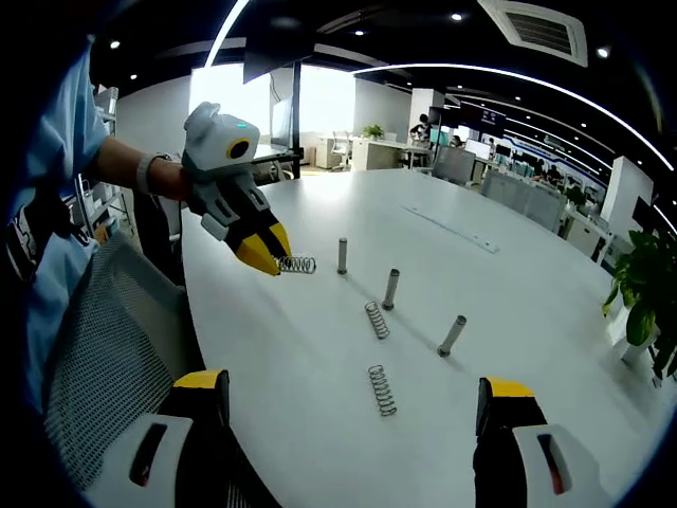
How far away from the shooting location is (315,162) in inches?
171.62

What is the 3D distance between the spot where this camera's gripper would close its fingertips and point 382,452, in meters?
0.10

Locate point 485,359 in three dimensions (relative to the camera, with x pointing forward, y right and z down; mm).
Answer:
(228, 170, 112)

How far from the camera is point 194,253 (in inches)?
14.67

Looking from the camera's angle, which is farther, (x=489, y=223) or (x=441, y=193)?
(x=441, y=193)

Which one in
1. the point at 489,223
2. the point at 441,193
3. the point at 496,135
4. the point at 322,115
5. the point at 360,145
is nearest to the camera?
the point at 489,223

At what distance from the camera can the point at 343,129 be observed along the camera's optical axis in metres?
4.17

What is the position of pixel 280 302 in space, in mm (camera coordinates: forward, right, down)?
(292, -92, 43)

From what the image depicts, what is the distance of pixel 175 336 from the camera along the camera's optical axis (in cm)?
23.5

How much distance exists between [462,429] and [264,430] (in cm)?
19.0

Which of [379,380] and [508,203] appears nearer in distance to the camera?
[379,380]

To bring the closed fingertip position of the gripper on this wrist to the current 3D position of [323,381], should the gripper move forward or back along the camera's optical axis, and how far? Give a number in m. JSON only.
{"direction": "forward", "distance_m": 0.080}

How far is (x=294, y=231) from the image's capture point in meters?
0.46

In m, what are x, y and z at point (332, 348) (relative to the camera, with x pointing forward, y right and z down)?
(0.239, -0.018, 0.088)

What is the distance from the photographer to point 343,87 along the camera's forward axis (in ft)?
11.83

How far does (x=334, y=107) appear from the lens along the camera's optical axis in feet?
12.49

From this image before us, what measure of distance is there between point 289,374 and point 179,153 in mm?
4535

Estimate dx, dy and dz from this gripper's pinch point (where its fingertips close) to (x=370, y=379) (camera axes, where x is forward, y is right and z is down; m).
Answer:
(0.085, 0.018, 0.050)

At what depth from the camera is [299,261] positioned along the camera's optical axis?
214 mm

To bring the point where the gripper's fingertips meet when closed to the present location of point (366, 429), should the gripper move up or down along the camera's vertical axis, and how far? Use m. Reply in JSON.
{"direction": "down", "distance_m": 0.083}

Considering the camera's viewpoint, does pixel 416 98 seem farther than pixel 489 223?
Yes

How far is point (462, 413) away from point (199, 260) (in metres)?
0.47

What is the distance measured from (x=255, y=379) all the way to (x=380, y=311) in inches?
6.90

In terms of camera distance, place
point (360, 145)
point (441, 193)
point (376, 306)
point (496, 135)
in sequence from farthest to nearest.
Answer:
point (360, 145), point (496, 135), point (441, 193), point (376, 306)

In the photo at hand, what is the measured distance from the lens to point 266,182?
8.134 ft

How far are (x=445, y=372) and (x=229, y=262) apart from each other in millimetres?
371

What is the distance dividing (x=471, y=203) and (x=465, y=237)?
37.1cm
